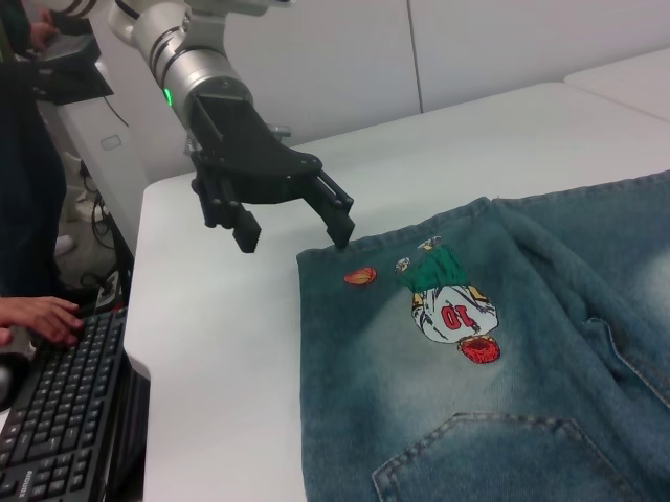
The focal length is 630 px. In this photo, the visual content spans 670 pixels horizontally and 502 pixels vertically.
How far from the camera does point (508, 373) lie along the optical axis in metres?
0.394

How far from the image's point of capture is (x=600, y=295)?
0.424 meters

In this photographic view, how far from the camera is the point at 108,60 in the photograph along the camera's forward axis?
773mm

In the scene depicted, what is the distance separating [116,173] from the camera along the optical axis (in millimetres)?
1474

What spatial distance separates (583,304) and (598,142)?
302mm

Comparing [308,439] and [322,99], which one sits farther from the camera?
[322,99]

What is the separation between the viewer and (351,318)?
481 millimetres

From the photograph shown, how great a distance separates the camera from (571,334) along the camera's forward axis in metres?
0.405

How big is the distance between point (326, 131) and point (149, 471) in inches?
22.03

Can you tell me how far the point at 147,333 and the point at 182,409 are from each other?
115 millimetres

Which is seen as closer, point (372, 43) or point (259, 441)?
point (259, 441)

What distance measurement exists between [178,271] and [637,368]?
16.02 inches

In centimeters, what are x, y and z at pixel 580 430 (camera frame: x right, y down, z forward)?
(13.0, 9.7, 34.8)

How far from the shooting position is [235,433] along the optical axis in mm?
398

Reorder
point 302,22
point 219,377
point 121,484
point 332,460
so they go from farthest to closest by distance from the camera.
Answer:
point 302,22
point 121,484
point 219,377
point 332,460

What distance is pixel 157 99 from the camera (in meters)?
0.806

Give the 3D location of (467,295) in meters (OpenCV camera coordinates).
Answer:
(0.094, 0.032, 0.474)
